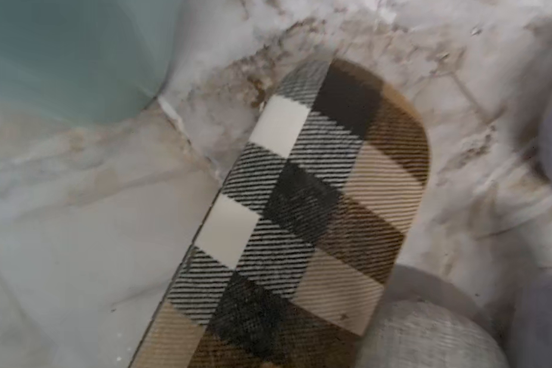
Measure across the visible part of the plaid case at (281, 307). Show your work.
Actual size ≈ 5.9 cm
Opposite edges: (183, 258), (355, 345)
Size in pixels = √((355 − 183)² + (345 − 258)²) = 193 px
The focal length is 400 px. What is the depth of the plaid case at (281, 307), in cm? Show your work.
Distance = focal length × actual size ÷ size in pixels = 400 × 5.9 ÷ 193 = 12.2 cm
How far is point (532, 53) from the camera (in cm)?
16.4
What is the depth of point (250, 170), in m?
0.121
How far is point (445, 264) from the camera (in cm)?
15.7
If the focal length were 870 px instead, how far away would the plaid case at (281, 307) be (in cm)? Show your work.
Distance = focal length × actual size ÷ size in pixels = 870 × 5.9 ÷ 193 = 26.6 cm
